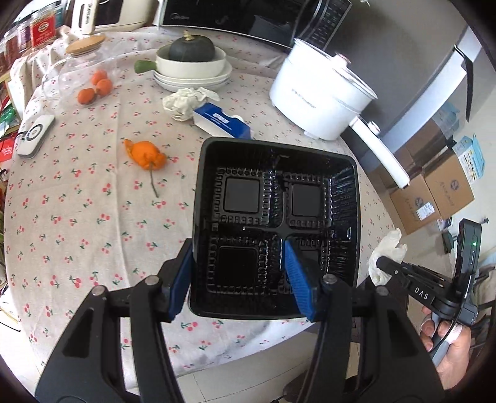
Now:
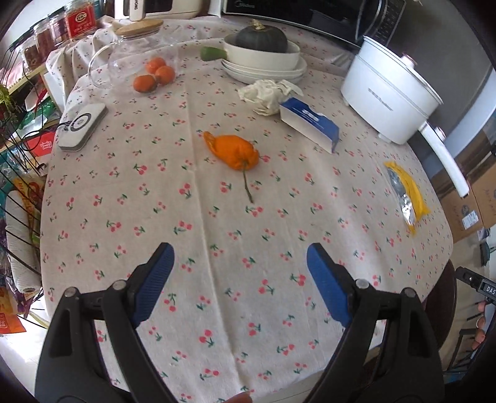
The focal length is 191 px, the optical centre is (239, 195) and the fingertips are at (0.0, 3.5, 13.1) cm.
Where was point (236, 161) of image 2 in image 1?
[145, 164]
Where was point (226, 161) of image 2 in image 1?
[139, 164]
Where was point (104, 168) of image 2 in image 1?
[51, 172]
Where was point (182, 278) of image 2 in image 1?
[102, 259]
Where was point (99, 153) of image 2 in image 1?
[47, 160]
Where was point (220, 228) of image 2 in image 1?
[131, 218]
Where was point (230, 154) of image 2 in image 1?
[141, 158]
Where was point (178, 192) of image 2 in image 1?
[101, 190]
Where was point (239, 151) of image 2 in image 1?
[147, 155]
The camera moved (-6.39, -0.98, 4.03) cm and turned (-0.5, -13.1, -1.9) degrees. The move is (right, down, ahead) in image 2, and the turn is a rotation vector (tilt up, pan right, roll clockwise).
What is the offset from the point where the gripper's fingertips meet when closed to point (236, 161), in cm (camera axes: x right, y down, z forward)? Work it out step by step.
Match in image 1: (145, 164)
Lens distortion: too large to triangulate
Depth by eye ≈ 20.9 cm
Right of the camera = (x − centre x) × depth / focal length = (236 − 239) × 20.9 / 191 = -0.3 cm
Down from the camera = (y − centre y) × depth / focal length = (161 − 195) × 20.9 / 191 = -3.7 cm
From the fingertips = (right, down, depth) − fingertips = (-0.3, -3.7, 20.9) − (0.0, 3.5, 13.1) = (-0.3, -7.2, 7.8) cm
Between the fingers? no
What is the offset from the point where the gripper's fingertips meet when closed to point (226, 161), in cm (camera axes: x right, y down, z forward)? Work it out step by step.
Match in image 1: (139, 164)
Lens distortion: too large to triangulate
Depth by eye ≈ 21.5 cm
Right of the camera = (x − centre x) × depth / focal length = (226 − 239) × 21.5 / 191 = -1.5 cm
Down from the camera = (y − centre y) × depth / focal length = (161 − 195) × 21.5 / 191 = -3.8 cm
From the fingertips = (right, down, depth) − fingertips = (-1.5, -3.8, 21.5) − (0.0, 3.5, 13.1) = (-1.5, -7.3, 8.4) cm
Between the fingers? no
